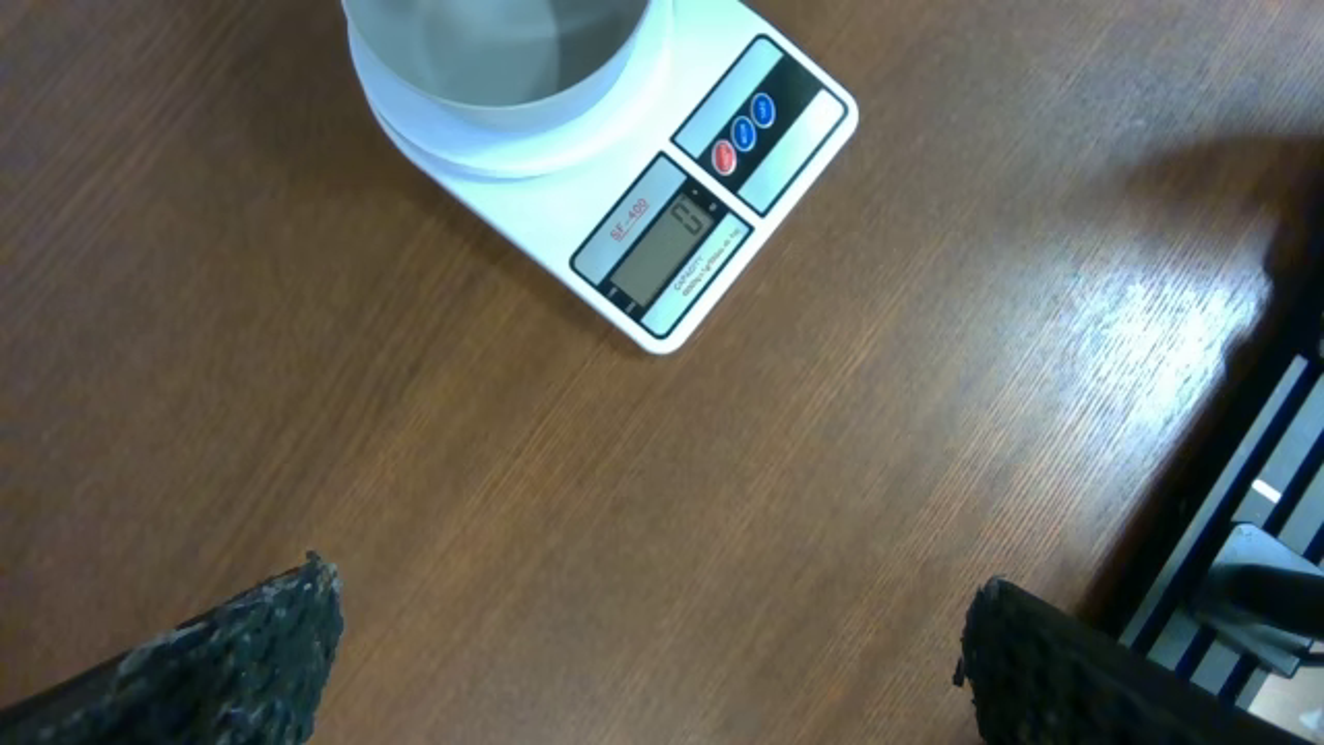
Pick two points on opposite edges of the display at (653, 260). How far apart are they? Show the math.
True size ~ 5.1 cm
Endpoints: (627, 293), (698, 206)
Size in pixels = sqrt((698 - 627)**2 + (293 - 206)**2) = 112 px
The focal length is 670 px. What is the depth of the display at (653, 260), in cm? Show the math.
Distance = focal length * true size / size in pixels = 670 * 5.1 / 112 = 30.5 cm
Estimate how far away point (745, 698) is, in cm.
30.0
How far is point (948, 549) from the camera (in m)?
0.308
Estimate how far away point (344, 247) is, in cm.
32.2
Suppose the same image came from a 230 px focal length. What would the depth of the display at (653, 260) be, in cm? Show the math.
Distance = focal length * true size / size in pixels = 230 * 5.1 / 112 = 10.5 cm
